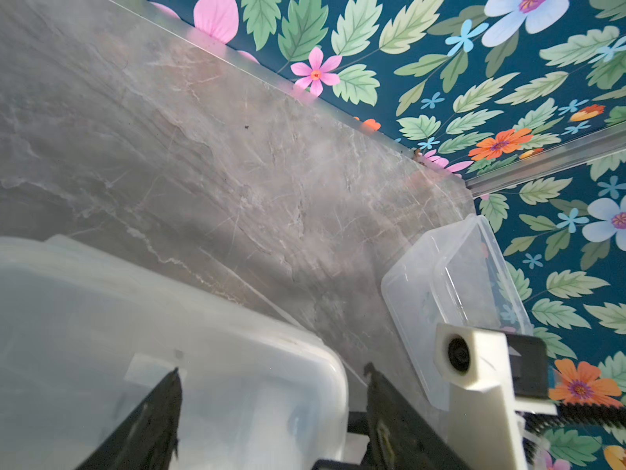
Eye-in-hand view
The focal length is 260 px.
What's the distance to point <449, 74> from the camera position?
13.9 inches
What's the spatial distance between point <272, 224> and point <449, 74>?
11.7 inches
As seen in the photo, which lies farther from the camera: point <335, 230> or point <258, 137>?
point <335, 230>
